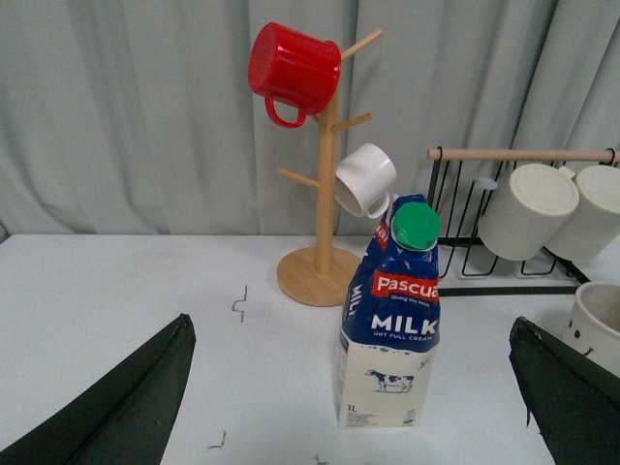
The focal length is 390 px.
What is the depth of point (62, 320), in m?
0.461
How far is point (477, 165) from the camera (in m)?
0.527
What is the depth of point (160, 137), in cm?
50.6
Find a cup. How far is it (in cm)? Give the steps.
Location: (294, 68)
Endpoints: (276, 123), (305, 35)
Size in the image = √((305 − 276)² + (123 − 35)²) = 93 px
Physical size ≈ 8.2 cm
Depth = focal length × physical size ÷ size in the image = 390 × 8.2 ÷ 93 = 34.4 cm
